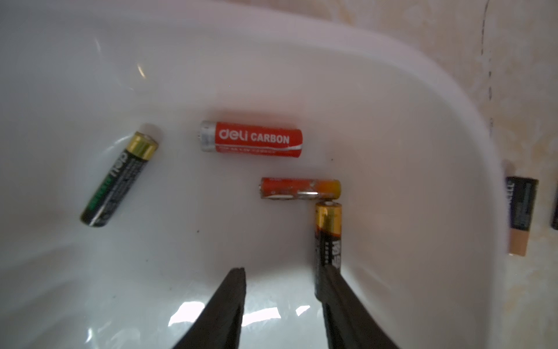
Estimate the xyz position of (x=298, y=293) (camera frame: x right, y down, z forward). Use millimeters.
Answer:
(11, 66, 115)

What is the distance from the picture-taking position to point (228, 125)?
0.092 meters

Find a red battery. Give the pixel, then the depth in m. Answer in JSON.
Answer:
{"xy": [251, 141], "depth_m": 0.093}

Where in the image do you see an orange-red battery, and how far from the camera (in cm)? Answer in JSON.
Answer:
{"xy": [300, 188], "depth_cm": 10.3}

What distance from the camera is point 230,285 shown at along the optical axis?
0.080 metres

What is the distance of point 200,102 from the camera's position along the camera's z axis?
10.0 centimetres

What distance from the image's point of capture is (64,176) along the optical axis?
0.091 metres

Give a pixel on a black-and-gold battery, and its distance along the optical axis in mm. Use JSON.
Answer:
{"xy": [327, 238], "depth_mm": 102}

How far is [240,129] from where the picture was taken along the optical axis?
0.092m

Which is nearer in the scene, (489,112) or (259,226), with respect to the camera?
(259,226)

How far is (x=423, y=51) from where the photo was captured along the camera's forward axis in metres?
0.123

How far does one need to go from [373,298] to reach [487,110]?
142mm

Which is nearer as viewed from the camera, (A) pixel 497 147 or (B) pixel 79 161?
(B) pixel 79 161

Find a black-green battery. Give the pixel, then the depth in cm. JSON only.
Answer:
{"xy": [119, 184], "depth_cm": 8.7}

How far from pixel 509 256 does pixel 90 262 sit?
0.266 meters

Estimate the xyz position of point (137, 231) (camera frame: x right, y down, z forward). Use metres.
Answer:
(-0.072, 0.028, 0.098)

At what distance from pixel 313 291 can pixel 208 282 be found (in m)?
0.061

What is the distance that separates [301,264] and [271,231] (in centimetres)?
2.6

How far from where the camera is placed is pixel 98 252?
9.5 cm

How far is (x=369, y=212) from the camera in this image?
12.2 cm

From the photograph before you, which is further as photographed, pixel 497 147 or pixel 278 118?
pixel 497 147
